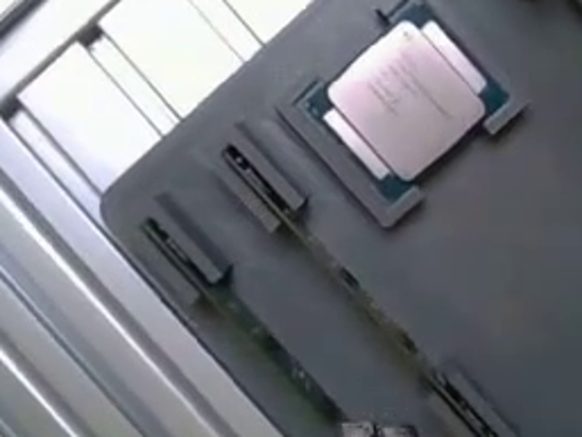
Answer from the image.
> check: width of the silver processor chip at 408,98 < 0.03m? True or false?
False.
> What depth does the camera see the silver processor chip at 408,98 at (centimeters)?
Somewhere near 29.5cm.
